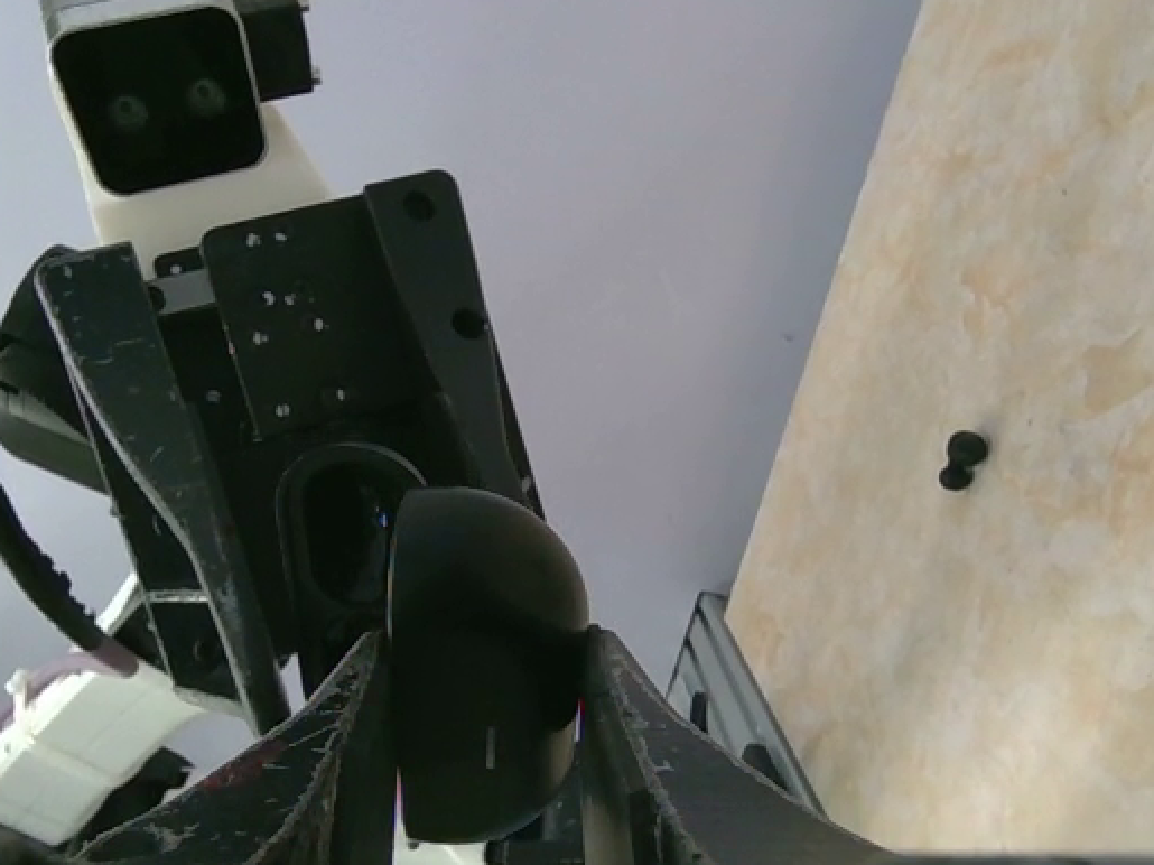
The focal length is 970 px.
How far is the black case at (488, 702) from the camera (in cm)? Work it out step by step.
Real span ≈ 5.0 cm
Edges: (488, 491), (488, 841)
Apparent span = 841 - 491 = 350 px
Distance from the camera = focal length × real span / apparent span = 970 × 5.0 / 350 = 13.9 cm
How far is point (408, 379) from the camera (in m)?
0.234
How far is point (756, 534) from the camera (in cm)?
69.8
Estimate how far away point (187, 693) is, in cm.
21.5
